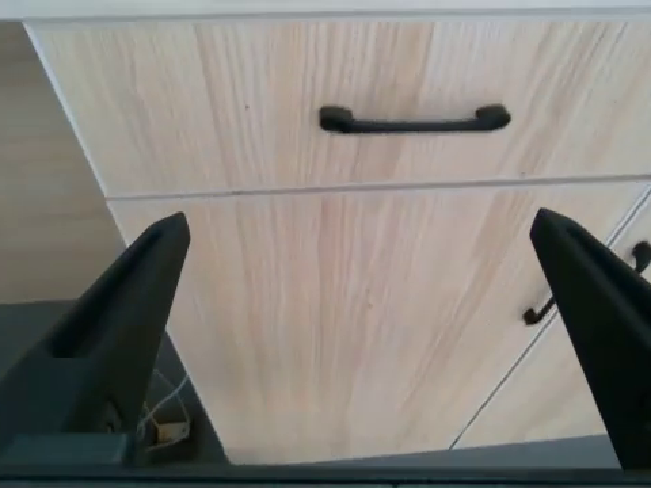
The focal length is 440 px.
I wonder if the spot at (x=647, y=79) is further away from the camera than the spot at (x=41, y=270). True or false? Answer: false
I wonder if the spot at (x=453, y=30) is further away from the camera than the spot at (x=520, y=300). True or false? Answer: false
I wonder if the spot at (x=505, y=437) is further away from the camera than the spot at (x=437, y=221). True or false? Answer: true
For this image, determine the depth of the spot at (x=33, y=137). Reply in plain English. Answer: Around 79.3 centimeters.
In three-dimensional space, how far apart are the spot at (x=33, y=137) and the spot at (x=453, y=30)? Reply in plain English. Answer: It's about 79.6 centimeters.
